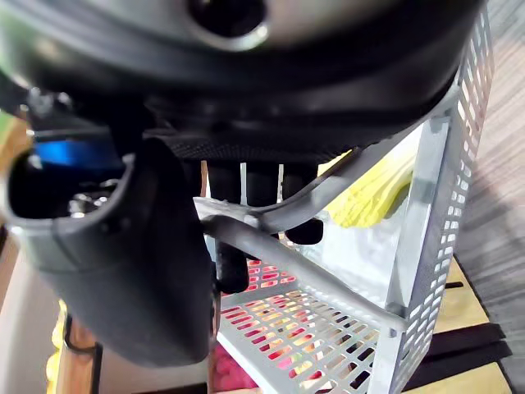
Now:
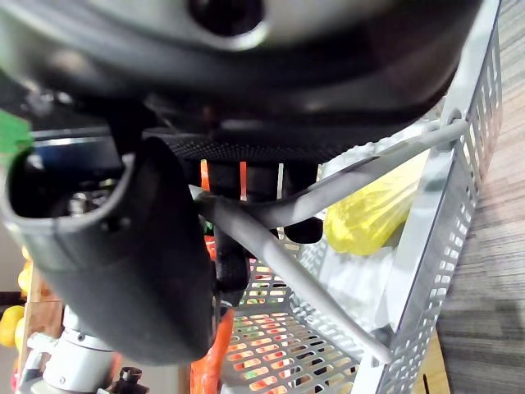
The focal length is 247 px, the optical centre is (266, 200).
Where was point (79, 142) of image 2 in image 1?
moved
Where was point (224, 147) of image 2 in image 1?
on the gripper
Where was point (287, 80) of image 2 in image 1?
on the gripper
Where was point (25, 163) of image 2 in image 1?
on the gripper
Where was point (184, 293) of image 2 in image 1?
on the gripper
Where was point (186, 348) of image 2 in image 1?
on the gripper
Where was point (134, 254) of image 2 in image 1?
on the gripper
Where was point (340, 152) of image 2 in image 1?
on the gripper
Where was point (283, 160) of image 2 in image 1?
on the gripper
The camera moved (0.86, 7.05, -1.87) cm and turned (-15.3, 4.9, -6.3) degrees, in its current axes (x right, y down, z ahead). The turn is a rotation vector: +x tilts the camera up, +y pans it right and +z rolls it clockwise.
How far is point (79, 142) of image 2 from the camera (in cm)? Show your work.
In image 1: it moved, so can't triangulate
Depth ≈ 4.7 cm
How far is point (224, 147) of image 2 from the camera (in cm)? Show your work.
In image 1: it moves with the camera, so can't triangulate
Depth ≈ 6.6 cm
